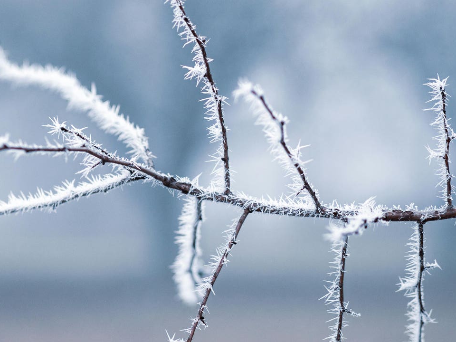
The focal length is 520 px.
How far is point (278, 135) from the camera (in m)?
0.169
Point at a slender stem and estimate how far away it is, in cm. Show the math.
Location: (290, 153)
Edges: (252, 90), (321, 213)
Span in pixels = √((321 - 252)² + (213 - 90)²) = 141 px
Actual span ≈ 4.8 cm
Distance from the camera = focal length · actual span / span in pixels = 520 · 4.8 / 141 = 17.7 cm
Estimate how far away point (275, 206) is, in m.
0.196
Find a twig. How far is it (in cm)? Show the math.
Location: (281, 126)
Edges: (246, 81), (321, 212)
Span in pixels = √((321 - 246)² + (212 - 81)²) = 151 px
Actual span ≈ 4.8 cm
Distance from the camera = focal length · actual span / span in pixels = 520 · 4.8 / 151 = 16.5 cm
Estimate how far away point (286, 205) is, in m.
0.196
